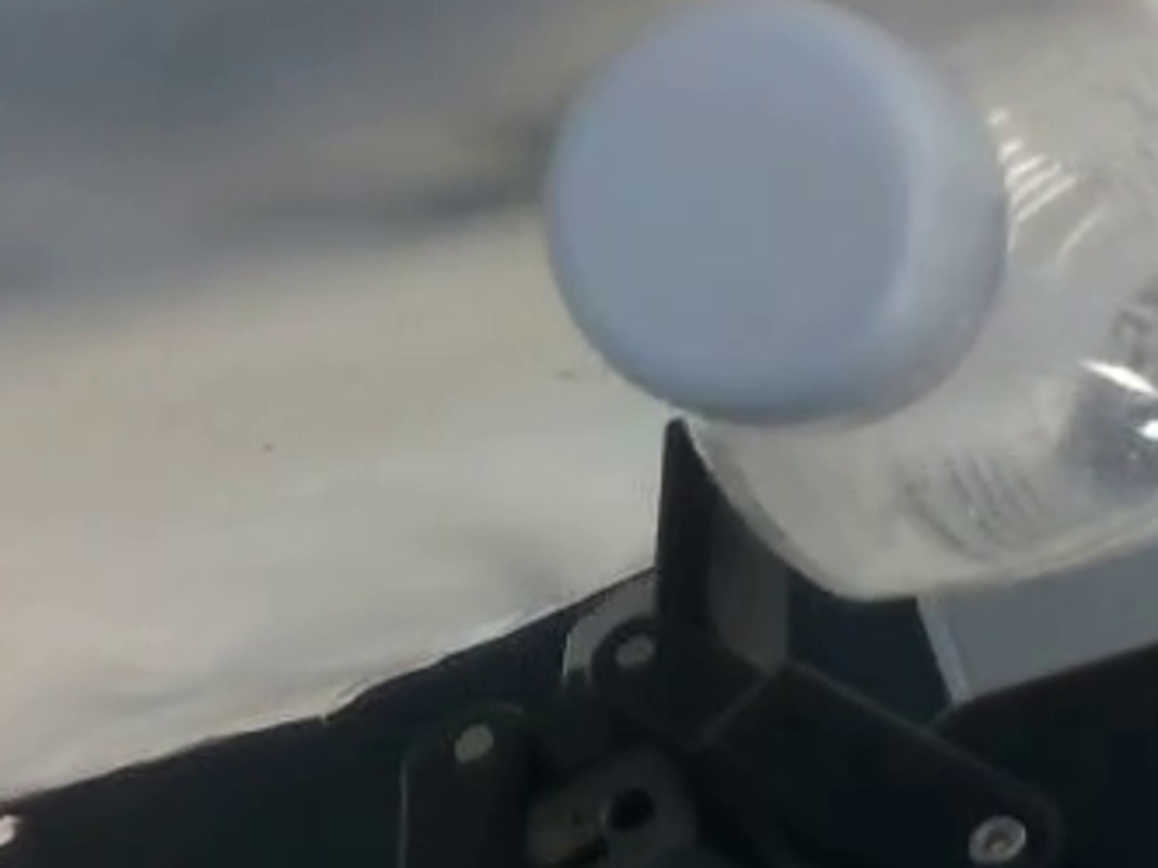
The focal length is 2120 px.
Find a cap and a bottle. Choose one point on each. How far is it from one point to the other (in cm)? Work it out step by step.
Cap: pixel (778, 197), depth ≈ 15.2 cm
Bottle: pixel (988, 309), depth ≈ 16.4 cm
Gap in the image plane ≈ 1.7 cm
Depth gap = 16.4 - 15.2 = 1.2 cm
Total distance = √(gap in the image plane² + depth gap²) = √(1.7² + 1.2²) = 2.1 cm
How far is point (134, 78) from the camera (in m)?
0.18
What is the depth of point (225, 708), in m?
0.78
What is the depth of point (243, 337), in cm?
27.2
